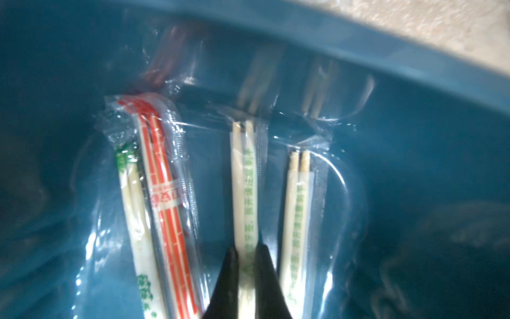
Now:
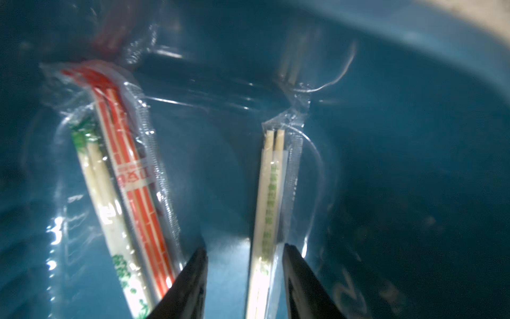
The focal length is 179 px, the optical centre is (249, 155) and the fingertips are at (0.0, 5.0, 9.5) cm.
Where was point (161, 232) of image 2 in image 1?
[186, 254]
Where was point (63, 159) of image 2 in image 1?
[104, 178]
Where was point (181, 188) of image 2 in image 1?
[208, 211]
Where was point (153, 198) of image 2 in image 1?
[181, 218]
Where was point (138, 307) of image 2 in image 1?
out of view
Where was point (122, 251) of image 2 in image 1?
[147, 271]
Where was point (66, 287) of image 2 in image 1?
[88, 307]
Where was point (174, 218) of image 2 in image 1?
[200, 240]
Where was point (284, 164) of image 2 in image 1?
[311, 186]
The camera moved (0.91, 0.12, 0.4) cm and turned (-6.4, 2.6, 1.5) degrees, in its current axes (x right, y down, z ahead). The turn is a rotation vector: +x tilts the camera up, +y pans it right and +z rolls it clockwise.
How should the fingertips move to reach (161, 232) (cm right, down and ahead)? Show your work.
Match in image 1: (186, 254)
Lens distortion: small
Without the rotation = (186, 254) rotated by (6.4, -2.6, -1.5) degrees = (183, 232)
Shift in x = 183 − 161 = 22 px
Pixels from centre = 183 − 249 = -66 px
Depth = (focal length × move right − pixels from centre × move ahead) / shift = (179 × 0.91 − (-66) × 0.4) / 22 = (162.89 − (-26.4)) / 22 = 189.29 / 22 = 8.6 cm
Right of the camera ≈ -4.2 cm
Down from the camera ≈ 3.4 cm
Offset = (right, down, depth) − fingertips = (-4.2, 3.4, 8.6) − (0.0, 5.0, 9.5) = (-4.2, -1.6, -0.9) cm
If I closed now, would that point be between the fingertips? no
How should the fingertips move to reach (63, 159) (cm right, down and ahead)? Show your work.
Match in image 1: (104, 178)
Lens distortion: small
Without the rotation = (104, 178) rotated by (6.4, -2.6, -1.5) degrees = (92, 162)
Shift in x = 92 − 63 = 29 px
Pixels from centre = 92 − 249 = -157 px
Depth = (focal length × move right − pixels from centre × move ahead) / shift = (179 × 0.91 − (-157) × 0.4) / 29 = (162.89 − (-62.8)) / 29 = 225.69 / 29 = 7.8 cm
Right of the camera = (x − centre x) × depth / focal length = (63 − 249) × 7.8 / 179 = -8.1 cm
Down from the camera = (y − centre y) × depth / focal length = (159 − 155) × 7.8 / 179 = 0.2 cm
Offset = (right, down, depth) − fingertips = (-8.1, 0.2, 7.8) − (0.0, 5.0, 9.5) = (-8.1, -4.8, -1.7) cm
If I closed now, would that point be between the fingertips? no
